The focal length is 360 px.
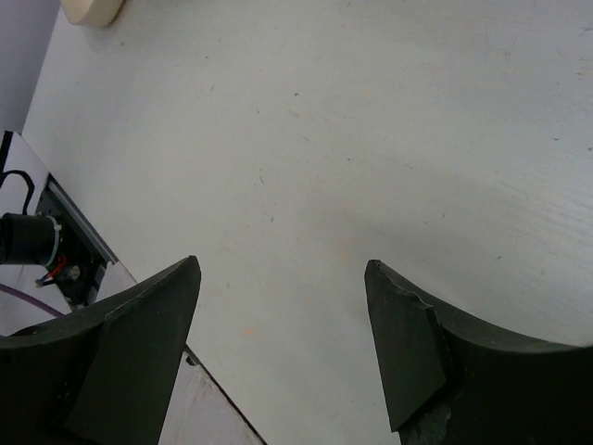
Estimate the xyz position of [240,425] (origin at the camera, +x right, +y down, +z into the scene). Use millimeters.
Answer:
(-41, 144, 262)

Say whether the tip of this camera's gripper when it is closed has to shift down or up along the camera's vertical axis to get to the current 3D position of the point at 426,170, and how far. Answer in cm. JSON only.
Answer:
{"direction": "up", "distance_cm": 4.9}

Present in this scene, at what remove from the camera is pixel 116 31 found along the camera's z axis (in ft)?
1.475

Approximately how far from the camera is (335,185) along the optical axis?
0.237 meters

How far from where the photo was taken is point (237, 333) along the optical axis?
0.901ft

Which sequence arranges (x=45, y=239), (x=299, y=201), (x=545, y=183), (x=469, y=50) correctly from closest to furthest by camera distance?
(x=545, y=183)
(x=469, y=50)
(x=299, y=201)
(x=45, y=239)

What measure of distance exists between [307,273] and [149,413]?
15.1 cm

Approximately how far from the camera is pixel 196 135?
330 mm

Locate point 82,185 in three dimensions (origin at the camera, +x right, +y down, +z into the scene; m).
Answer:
(-0.273, -0.054, 0.459)

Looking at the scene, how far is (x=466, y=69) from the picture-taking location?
0.641ft

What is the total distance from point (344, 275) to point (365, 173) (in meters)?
0.065

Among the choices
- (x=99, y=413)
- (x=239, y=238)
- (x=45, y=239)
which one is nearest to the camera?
(x=99, y=413)

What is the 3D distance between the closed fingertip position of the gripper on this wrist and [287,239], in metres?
0.107

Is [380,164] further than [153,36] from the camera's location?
No

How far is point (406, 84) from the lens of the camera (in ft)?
0.707

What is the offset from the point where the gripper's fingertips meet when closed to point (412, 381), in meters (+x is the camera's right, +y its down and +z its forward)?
(0.036, 0.023, -0.056)

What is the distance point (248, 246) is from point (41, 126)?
0.503 metres

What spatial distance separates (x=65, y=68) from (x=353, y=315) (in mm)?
574

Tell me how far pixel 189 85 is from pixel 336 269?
0.236 m

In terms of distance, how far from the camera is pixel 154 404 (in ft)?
0.343

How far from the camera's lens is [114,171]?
0.414 m

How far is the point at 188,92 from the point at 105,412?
12.67 inches

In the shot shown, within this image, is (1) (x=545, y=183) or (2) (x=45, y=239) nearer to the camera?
(1) (x=545, y=183)

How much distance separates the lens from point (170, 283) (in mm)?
118

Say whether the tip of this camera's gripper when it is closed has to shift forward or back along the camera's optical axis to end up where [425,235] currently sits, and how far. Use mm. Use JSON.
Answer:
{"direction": "forward", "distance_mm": 50}

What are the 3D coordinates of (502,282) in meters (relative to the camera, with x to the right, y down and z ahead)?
(0.100, 0.026, 0.175)

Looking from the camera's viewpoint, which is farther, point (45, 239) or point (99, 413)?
point (45, 239)
